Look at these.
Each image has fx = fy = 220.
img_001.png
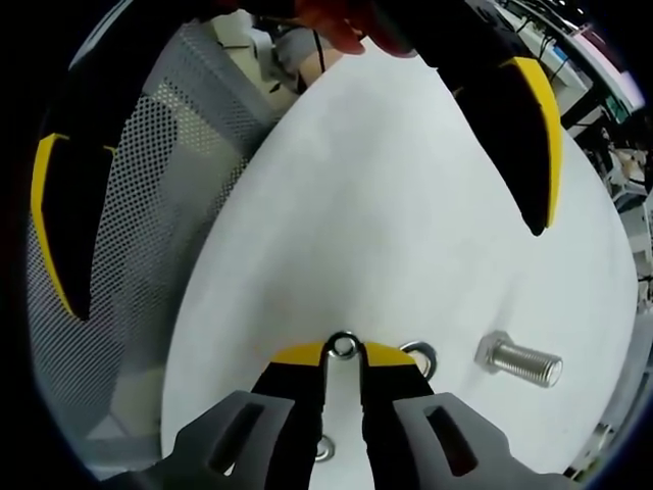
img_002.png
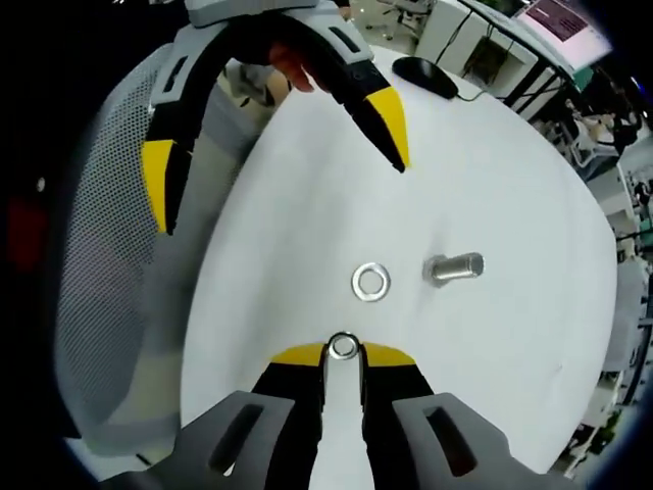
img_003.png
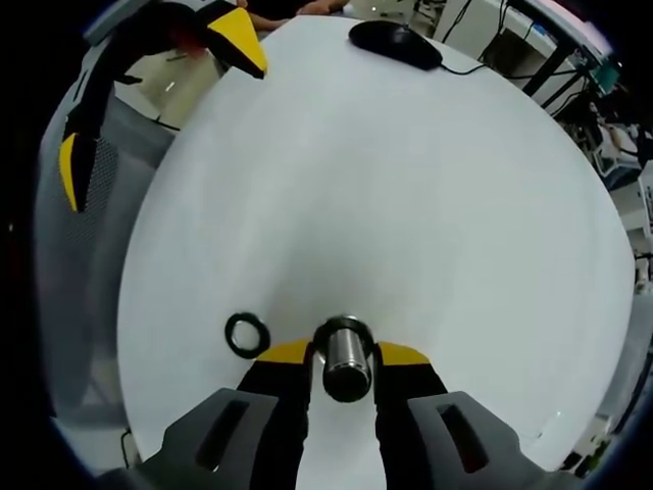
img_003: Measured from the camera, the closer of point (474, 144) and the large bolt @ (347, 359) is the large bolt @ (347, 359).
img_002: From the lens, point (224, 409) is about 4 centimeters away.
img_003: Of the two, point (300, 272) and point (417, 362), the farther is point (300, 272).
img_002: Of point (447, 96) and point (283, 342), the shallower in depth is point (283, 342).
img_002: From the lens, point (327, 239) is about 20 centimeters away.
